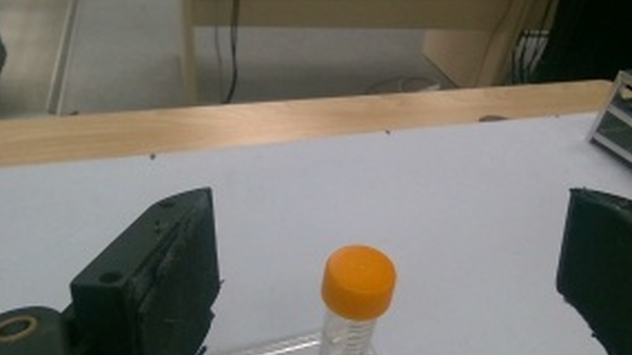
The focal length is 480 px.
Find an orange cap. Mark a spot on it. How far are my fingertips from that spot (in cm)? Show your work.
Where the fingertips would meet: at (381, 219), depth ≈ 11.2 cm
Orange cap: at (360, 278), depth ≈ 13.7 cm
Forward = object depth - fingertip depth = 13.7 - 11.2 = 2.5 cm
Right of the fingertips ≈ -0.4 cm
Down from the fingertips ≈ 1.7 cm
Straight-line distance = sqrt(forward^2 + right^2 + down^2) = sqrt(2.5^2 + (-0.4)^2 + 1.7^2) = 3.0 cm
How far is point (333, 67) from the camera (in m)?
2.10
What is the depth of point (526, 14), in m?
1.61
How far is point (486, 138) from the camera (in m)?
0.45
